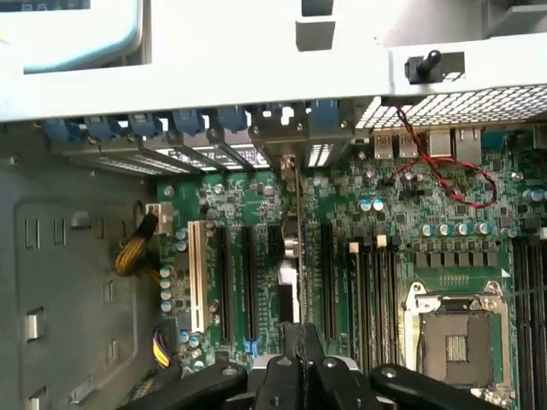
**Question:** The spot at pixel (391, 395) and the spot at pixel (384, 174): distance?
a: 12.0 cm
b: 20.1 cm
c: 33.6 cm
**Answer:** b

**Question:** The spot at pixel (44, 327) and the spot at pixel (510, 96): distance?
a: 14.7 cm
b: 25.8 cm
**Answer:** b

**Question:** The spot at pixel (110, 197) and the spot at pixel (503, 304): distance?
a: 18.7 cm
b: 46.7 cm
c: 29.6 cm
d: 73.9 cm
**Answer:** c

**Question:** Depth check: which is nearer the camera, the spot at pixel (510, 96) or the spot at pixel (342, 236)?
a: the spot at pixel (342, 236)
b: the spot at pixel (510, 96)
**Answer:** b

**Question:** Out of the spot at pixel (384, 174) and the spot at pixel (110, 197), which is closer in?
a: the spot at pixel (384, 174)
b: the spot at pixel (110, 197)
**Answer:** b

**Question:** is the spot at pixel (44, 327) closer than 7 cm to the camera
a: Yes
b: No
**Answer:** b

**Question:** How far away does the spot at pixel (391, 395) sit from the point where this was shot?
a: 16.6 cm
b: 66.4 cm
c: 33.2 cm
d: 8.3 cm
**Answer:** d

